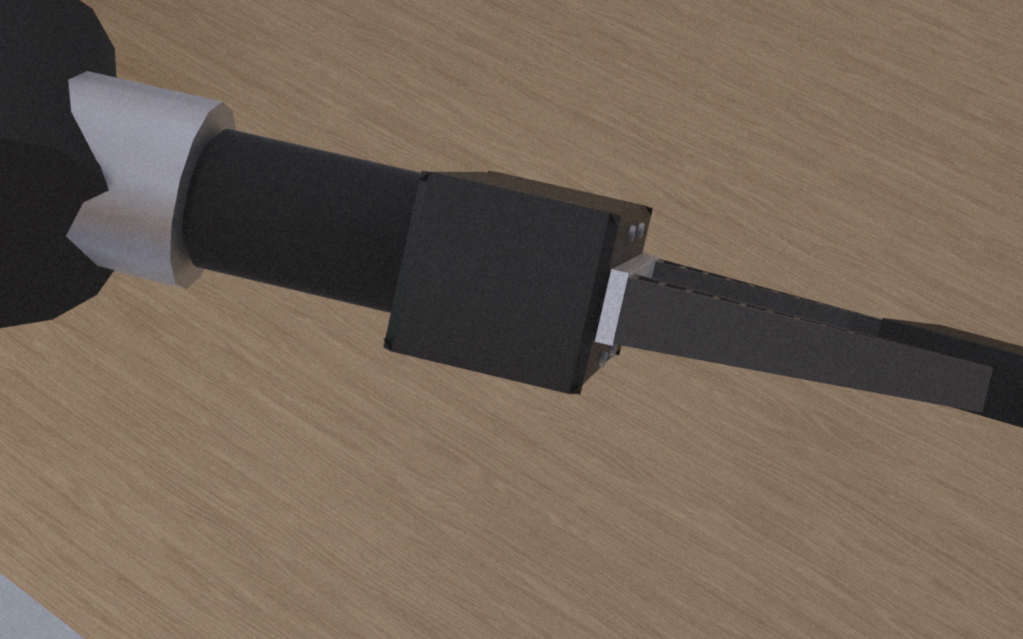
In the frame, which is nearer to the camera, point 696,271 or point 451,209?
point 451,209

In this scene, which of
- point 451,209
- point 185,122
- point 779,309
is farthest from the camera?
point 779,309

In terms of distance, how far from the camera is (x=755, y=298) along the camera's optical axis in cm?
66.8

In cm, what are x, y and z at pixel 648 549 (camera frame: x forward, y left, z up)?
(193.4, -12.9, -21.7)

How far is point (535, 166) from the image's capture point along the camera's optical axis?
2322 mm

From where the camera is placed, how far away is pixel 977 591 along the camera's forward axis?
6.172ft

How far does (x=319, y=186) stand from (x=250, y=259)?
0.103ft

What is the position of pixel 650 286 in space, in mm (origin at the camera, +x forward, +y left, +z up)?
(566, -38, 9)

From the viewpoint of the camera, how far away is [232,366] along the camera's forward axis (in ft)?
6.98

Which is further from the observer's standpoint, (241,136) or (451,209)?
(241,136)

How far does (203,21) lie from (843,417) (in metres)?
0.99

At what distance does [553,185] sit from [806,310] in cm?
9.4

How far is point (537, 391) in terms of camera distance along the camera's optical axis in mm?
2082

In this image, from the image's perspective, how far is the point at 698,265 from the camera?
2197 mm

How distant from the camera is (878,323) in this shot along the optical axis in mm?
660

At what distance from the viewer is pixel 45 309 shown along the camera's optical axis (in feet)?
2.13

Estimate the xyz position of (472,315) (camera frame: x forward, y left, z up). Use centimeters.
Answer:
(57.2, 1.1, 0.1)

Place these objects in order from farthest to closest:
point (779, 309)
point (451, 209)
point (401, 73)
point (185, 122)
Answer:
1. point (401, 73)
2. point (779, 309)
3. point (185, 122)
4. point (451, 209)

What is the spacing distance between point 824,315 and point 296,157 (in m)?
0.18

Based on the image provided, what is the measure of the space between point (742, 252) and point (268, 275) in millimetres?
1609

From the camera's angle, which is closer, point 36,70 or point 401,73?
point 36,70

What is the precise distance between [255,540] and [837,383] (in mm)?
1448

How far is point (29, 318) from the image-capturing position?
65.2cm
